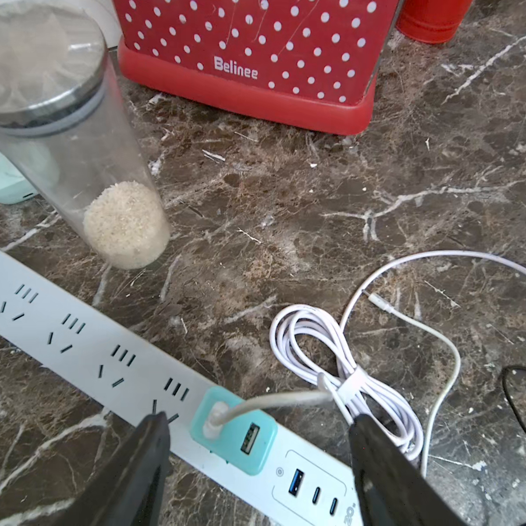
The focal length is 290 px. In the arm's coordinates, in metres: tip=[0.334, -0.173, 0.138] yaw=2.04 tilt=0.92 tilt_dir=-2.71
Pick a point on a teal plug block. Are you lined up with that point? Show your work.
Teal plug block: at (236, 442)
Going straight down, the gripper lands at: (251, 424)
Gap right in the picture ≈ -0.007 m
Gap up in the picture ≈ -0.008 m
Picture right, in the arm's axes = (cos(yaw), sin(yaw)) = (cos(2.04), sin(2.04)) = (-0.452, 0.892)
Picture up, in the arm's axes = (-sin(yaw), cos(yaw)) = (-0.892, -0.452)
Move = gap right × picture right + gap up × picture up = -0.007 × (-0.452, 0.892) + (-0.008) × (-0.892, -0.452) = (0.010, -0.003) m
New position = tip + move = (0.334, -0.173) + (0.010, -0.003) = (0.344, -0.176) m
Length of the move = √(0.010² + (-0.003)²) = 0.010 m
Lined up (within 0.02 m)? 0.010 < 0.02, so yes
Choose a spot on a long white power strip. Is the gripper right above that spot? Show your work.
Long white power strip: at (58, 319)
Going straight down, the gripper lands at: (251, 424)
Gap right in the picture ≈ -0.132 m
Gap up in the picture ≈ 0.059 m
Picture right, in the arm's axes = (cos(yaw), sin(yaw)) = (cos(2.04), sin(2.04)) = (-0.452, 0.892)
Picture up, in the arm's axes = (-sin(yaw), cos(yaw)) = (-0.892, -0.452)
Move = gap right × picture right + gap up × picture up = -0.132 × (-0.452, 0.892) + 0.059 × (-0.892, -0.452) = (0.007, -0.144) m
New position = tip + move = (0.334, -0.173) + (0.007, -0.144) = (0.341, -0.317) m
Length of the move = √(0.007² + (-0.144)²) = 0.144 m
Lined up (within 0.02 m)? 0.144 ≥ 0.02, so no
